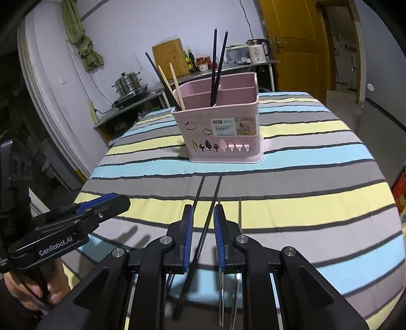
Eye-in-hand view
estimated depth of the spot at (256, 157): 10.3 in
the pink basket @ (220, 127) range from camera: 9.5 in
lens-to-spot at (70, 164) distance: 42.1 in
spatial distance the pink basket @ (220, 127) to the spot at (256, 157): 3.3 in
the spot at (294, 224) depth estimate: 6.5 in
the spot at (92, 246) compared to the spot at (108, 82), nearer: the spot at (92, 246)
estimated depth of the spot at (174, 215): 9.1 in
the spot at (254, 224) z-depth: 7.4 in
